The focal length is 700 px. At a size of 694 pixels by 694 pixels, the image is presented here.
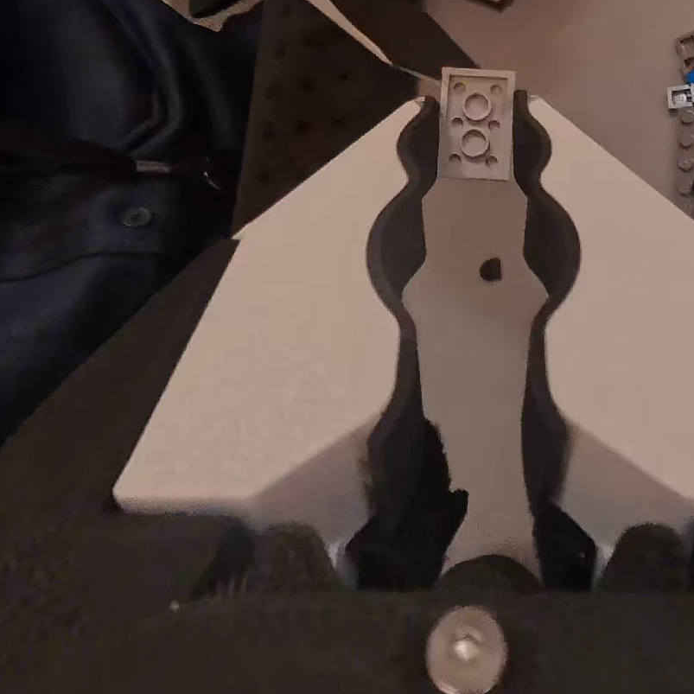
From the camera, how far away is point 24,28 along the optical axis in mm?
348

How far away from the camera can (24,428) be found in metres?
0.080

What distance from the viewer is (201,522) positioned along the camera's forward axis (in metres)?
0.071

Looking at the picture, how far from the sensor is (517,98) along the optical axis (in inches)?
5.19

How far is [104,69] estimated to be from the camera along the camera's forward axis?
36.3cm

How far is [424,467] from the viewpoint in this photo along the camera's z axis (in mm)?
279

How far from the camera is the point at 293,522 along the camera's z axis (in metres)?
0.072

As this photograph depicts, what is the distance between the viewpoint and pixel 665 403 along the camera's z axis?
7.1 centimetres
